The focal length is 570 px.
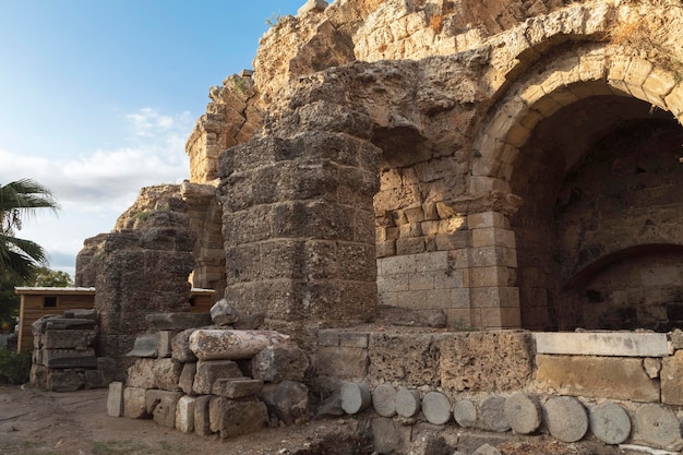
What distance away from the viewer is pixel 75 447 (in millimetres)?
3777

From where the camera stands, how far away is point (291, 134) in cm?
550

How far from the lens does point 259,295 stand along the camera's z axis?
513cm

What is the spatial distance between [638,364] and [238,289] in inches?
135

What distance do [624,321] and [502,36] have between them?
16.3 feet

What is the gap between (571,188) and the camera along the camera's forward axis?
9500mm

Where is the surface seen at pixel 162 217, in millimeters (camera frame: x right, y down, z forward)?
(-2464, -135, 7844)

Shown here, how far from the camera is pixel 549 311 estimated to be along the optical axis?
29.1 feet

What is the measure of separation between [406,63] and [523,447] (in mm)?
5667

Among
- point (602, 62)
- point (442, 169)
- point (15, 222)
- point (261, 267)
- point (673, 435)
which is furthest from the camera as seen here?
point (15, 222)

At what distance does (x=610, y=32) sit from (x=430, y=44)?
315cm

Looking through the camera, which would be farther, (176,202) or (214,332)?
(176,202)

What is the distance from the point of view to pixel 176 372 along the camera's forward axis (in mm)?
4363

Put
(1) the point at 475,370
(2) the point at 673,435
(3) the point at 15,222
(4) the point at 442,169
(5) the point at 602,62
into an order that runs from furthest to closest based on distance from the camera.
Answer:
(3) the point at 15,222 > (4) the point at 442,169 > (5) the point at 602,62 > (1) the point at 475,370 > (2) the point at 673,435

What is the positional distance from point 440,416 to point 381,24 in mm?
7913

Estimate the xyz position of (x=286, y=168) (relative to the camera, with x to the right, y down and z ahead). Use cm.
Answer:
(-49, -53, 512)

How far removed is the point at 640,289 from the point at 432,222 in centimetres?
369

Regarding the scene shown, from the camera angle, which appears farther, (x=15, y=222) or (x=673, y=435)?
(x=15, y=222)

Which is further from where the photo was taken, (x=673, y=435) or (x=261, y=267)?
(x=261, y=267)

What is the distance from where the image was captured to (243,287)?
5320mm

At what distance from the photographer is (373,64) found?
723 cm

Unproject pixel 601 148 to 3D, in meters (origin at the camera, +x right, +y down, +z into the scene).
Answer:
(4.22, -1.27, 9.27)

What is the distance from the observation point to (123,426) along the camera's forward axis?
4.45m
